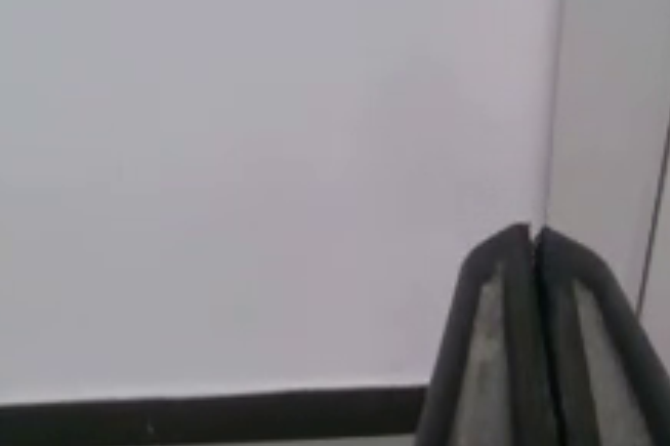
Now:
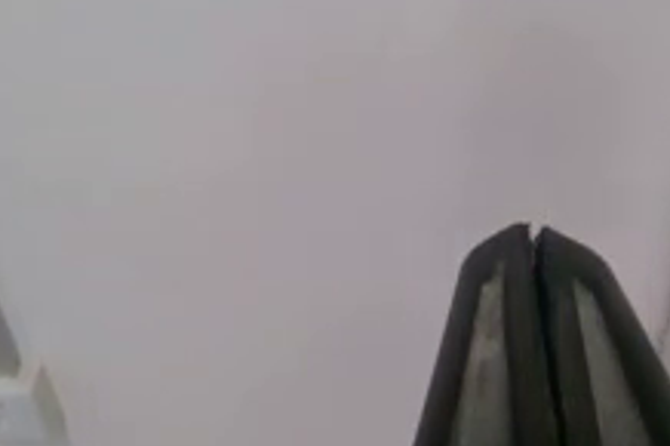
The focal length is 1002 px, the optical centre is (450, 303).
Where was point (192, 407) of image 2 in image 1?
[79, 255]
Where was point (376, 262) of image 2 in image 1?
[252, 70]
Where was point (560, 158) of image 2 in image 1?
out of view
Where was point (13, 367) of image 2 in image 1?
out of view
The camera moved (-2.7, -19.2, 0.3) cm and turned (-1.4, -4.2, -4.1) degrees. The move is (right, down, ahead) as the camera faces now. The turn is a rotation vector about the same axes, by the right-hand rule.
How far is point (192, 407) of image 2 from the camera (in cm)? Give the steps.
Match in image 1: (79, 255)
Lens distortion: small
Corrected for the turn = (79, 255) rotated by (1.4, 4.2, 4.1) degrees = (165, 209)
Disparity in y = 209 - 407 = -198 px
Pixels from centre = 209 - 303 = -94 px
Depth = (focal length * move down - pixels from centre * move ahead) / disparity = (1002 * (-19.2) - (-94) * 0.3) / (-198) = (-19238.4 - (-28.2)) / (-198) = -19210.2 / (-198) = 97.0 cm
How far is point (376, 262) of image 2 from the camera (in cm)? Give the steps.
Match in image 1: (252, 70)
Lens distortion: small
Corrected for the turn = (252, 70) rotated by (1.4, 4.2, 4.1) degrees = (344, 36)
Disparity in y = 36 - 262 = -226 px
Pixels from centre = 36 - 303 = -267 px
Depth = (focal length * move down - pixels from centre * move ahead) / disparity = (1002 * (-19.2) - (-267) * 0.3) / (-226) = (-19238.4 - (-80.1)) / (-226) = -19158.3 / (-226) = 84.8 cm
